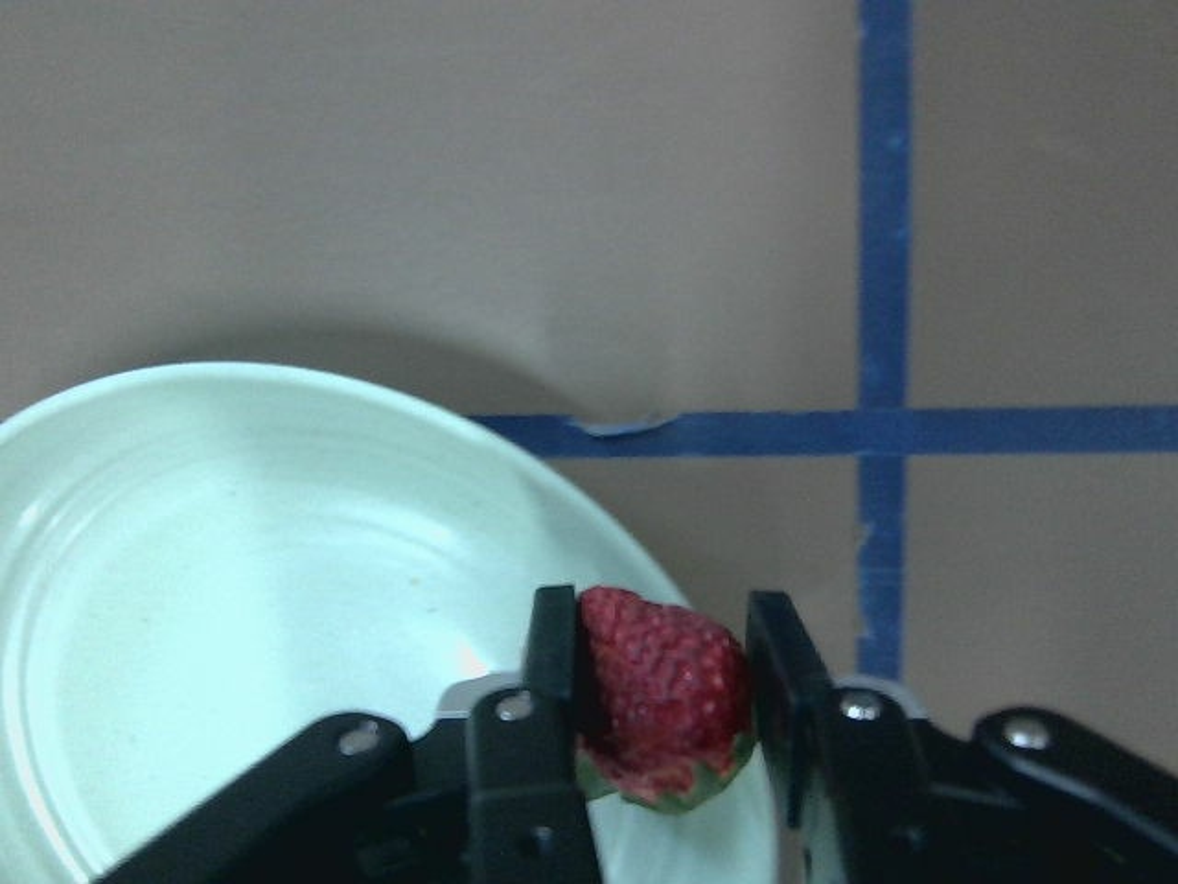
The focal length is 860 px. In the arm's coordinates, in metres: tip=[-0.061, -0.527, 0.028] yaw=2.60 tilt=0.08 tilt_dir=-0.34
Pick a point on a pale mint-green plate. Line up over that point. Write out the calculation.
Pale mint-green plate: pixel (251, 551)
Spot straight below the gripper: (666, 647)
Gap right in the image: about -0.092 m
Gap up in the image: about 0.008 m
Image right, in the arm's axes = (cos(yaw), sin(yaw)) = (cos(2.60), sin(2.60)) = (-0.857, 0.516)
Image up, in the arm's axes = (-sin(yaw), cos(yaw)) = (-0.516, -0.857)
Move = gap right * image right + gap up * image up = -0.092 * (-0.857, 0.516) + 0.008 * (-0.516, -0.857) = (0.075, -0.054) m
New position = tip + move = (-0.061, -0.527) + (0.075, -0.054) = (0.014, -0.581) m
Length of the move = sqrt(0.075^2 + (-0.054)^2) = 0.092 m
Lined up before the move (within 0.02 m)? 0.092 >= 0.02, so no
